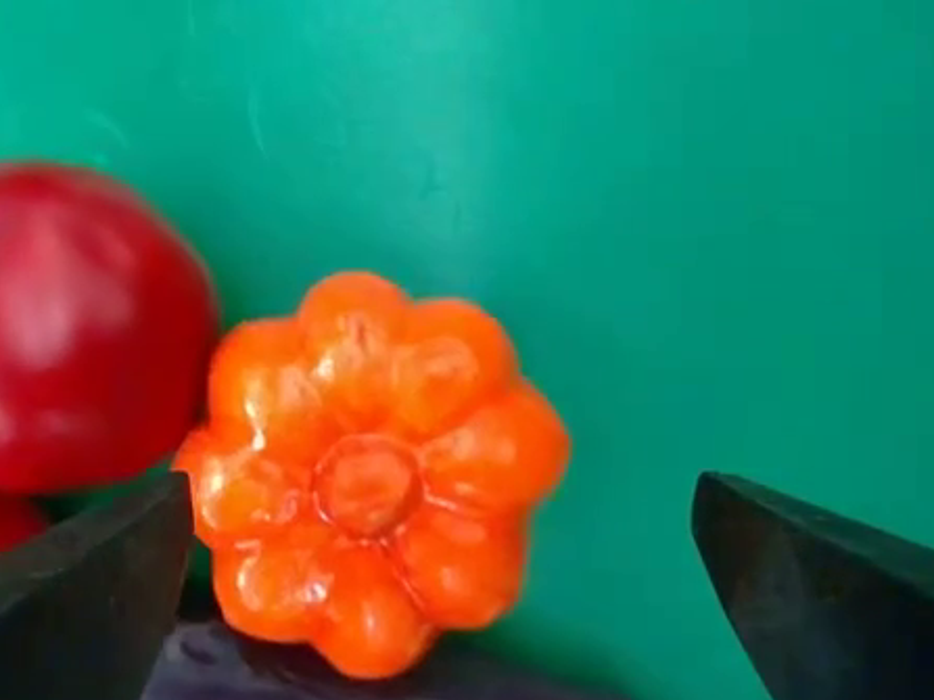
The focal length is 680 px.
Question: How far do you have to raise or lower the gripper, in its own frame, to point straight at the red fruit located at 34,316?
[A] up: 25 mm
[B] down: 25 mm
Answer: [A] up: 25 mm

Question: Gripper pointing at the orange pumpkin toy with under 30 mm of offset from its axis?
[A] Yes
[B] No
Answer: [A] Yes

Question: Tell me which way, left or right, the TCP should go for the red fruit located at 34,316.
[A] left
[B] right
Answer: [A] left

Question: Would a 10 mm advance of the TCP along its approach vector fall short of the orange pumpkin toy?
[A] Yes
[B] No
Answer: [A] Yes

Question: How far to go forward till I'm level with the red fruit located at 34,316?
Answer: 22 mm

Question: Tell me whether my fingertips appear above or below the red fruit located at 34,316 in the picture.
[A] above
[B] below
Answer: [B] below

